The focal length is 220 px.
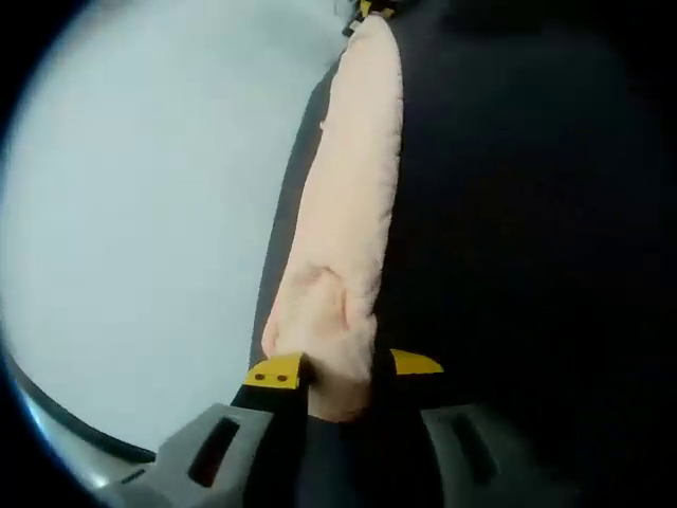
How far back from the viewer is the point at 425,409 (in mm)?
60

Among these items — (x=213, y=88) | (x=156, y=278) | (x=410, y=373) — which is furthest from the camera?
(x=213, y=88)

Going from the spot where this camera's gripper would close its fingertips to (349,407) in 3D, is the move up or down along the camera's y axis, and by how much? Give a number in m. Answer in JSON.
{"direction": "down", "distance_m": 0.032}

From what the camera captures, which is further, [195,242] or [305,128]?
[305,128]

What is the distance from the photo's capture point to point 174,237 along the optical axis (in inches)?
15.53

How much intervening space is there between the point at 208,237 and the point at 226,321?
0.193 meters

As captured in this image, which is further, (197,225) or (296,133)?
(296,133)

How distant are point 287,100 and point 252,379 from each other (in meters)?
0.777

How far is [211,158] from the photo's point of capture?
0.456m

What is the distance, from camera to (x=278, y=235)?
1.523 feet

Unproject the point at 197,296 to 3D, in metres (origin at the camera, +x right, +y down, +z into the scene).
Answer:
(-0.319, 0.092, 0.411)

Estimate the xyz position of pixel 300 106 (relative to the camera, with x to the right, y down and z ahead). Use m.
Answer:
(-0.141, -0.497, 0.625)

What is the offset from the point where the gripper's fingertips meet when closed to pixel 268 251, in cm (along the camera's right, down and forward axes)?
(-17.4, -5.8, 38.6)

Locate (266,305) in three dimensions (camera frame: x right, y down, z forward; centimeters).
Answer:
(-16.0, 10.5, 44.0)

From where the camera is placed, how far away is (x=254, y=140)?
527 mm

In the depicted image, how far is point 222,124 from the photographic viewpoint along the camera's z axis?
1.558 ft

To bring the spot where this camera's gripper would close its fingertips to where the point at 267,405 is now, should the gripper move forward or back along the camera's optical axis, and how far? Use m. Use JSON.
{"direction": "back", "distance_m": 0.058}

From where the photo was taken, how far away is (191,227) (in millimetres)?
422

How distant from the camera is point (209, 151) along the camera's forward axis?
45.5cm

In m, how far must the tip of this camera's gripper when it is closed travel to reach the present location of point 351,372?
0.024

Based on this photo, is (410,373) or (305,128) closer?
(410,373)

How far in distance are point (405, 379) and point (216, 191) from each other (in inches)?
21.35

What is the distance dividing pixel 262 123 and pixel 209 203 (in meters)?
0.291

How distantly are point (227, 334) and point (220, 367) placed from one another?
0.084 meters

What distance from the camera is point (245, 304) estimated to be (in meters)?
0.471

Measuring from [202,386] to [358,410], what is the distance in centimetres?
48.1

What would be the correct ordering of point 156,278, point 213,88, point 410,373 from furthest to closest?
point 213,88
point 156,278
point 410,373
